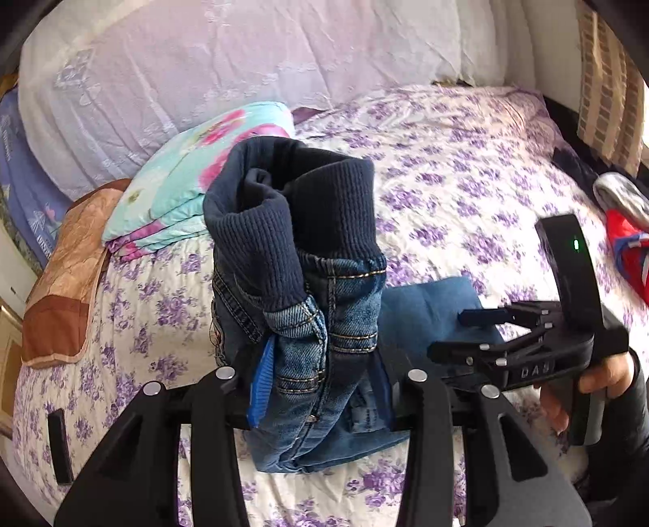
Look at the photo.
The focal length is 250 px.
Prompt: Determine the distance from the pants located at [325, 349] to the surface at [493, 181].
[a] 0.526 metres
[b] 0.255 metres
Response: a

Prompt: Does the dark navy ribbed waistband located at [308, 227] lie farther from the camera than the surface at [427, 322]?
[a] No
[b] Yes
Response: a

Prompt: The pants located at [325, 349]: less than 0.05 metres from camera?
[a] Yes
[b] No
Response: b

